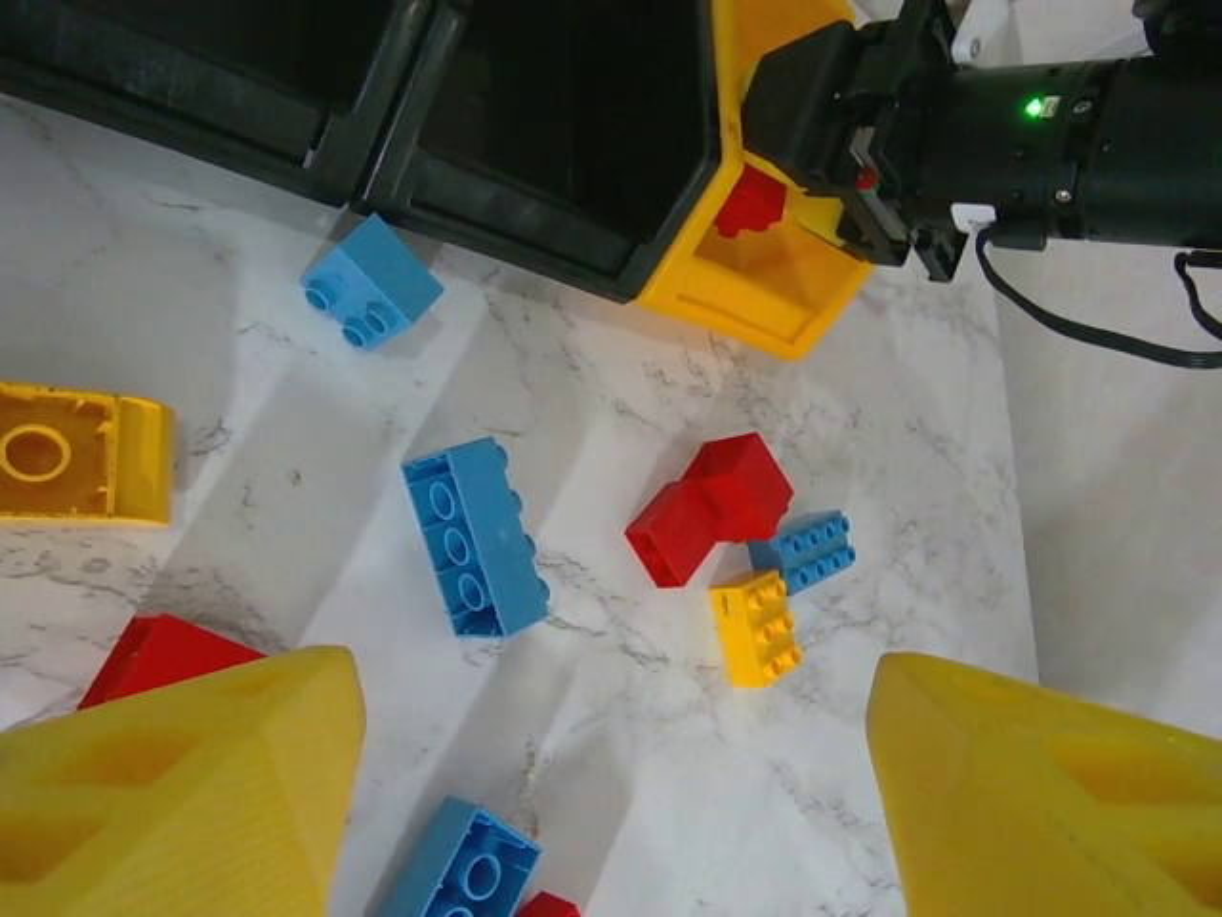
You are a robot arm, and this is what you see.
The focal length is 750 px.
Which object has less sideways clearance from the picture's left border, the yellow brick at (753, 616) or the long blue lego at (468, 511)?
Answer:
the long blue lego
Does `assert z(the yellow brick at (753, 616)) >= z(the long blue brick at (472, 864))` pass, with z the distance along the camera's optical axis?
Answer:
yes
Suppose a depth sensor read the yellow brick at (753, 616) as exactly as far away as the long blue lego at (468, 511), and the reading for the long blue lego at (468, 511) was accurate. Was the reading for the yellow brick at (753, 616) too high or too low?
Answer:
too low
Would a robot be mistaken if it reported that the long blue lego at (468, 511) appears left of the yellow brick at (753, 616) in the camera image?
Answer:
no
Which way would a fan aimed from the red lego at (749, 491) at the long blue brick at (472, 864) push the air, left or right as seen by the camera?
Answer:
left
